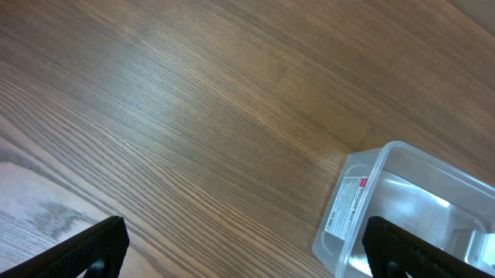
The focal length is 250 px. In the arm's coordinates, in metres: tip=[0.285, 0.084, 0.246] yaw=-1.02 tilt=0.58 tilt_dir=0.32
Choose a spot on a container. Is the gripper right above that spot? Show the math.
Container: pixel (397, 185)
Going straight down, the gripper lands at: (219, 184)
Gap right in the image ≈ 0.278 m
Gap up in the image ≈ -0.004 m
Image right, in the arm's axes = (cos(yaw), sin(yaw)) = (cos(-1.02), sin(-1.02)) = (0.523, -0.852)
Image up, in the arm's axes = (-sin(yaw), cos(yaw)) = (0.852, 0.523)
Move = gap right × image right + gap up × image up = 0.278 × (0.523, -0.852) + (-0.004) × (0.852, 0.523) = (0.142, -0.239) m
New position = tip + move = (0.285, 0.084) + (0.142, -0.239) = (0.427, -0.155) m
Distance to move = √(0.142² + (-0.239)²) = 0.278 m
Lined up (within 0.02 m)? 0.278 ≥ 0.02, so no
